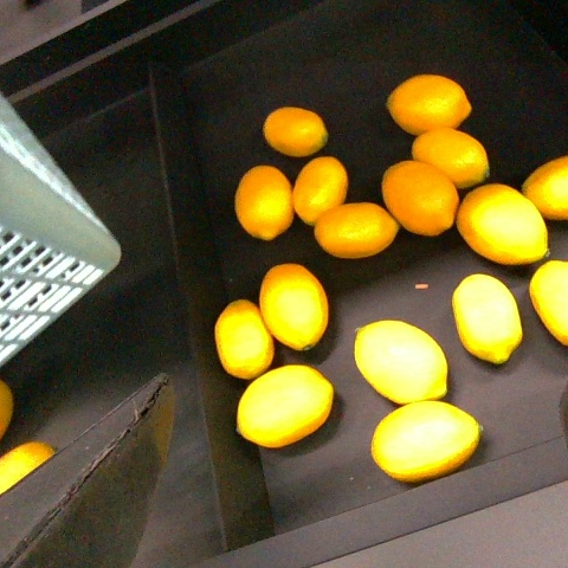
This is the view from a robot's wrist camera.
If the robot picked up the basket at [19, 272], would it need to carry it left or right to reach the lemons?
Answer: Right.
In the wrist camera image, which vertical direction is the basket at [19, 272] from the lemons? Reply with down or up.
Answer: Up.
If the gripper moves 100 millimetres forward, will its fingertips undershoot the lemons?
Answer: Yes.
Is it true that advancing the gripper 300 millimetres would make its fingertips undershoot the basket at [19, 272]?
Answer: No.
